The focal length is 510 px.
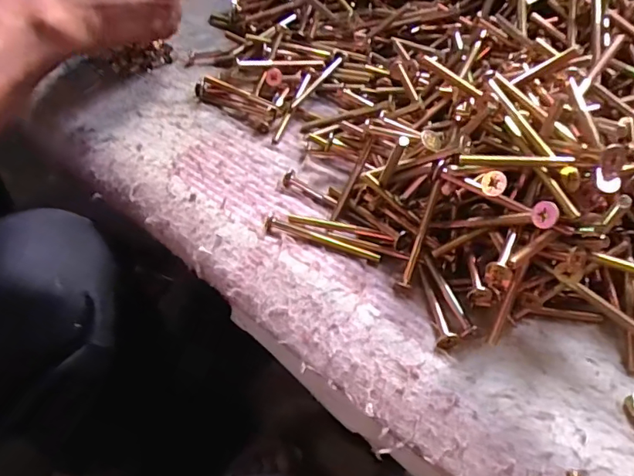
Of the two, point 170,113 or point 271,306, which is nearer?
point 271,306

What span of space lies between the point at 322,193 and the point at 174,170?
0.101m

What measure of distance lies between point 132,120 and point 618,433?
0.350 metres

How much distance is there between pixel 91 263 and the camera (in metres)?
0.324

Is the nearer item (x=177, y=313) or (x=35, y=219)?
(x=35, y=219)

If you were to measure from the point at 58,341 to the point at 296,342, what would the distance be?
15.7 centimetres

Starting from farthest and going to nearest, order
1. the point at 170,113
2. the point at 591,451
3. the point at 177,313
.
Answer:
the point at 177,313
the point at 170,113
the point at 591,451

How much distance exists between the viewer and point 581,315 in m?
0.267

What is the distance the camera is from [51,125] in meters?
0.383

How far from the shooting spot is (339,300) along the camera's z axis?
0.903ft

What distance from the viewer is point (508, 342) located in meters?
0.262

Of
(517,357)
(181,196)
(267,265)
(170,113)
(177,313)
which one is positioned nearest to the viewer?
(517,357)

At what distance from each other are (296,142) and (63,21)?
0.526 feet

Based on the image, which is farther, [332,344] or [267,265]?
[267,265]

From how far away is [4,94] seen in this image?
0.286 meters

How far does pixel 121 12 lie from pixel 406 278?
0.838ft

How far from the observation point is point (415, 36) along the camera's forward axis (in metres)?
0.412

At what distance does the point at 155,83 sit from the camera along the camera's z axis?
0.400 meters

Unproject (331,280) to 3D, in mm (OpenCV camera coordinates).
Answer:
(8, 23, 283)

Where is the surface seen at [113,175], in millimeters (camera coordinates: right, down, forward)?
(-138, -42, 349)

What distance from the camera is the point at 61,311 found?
310mm

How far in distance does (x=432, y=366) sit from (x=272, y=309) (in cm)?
9.0

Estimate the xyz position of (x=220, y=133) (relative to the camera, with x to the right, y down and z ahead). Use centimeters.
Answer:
(-6.9, -7.5, 36.6)
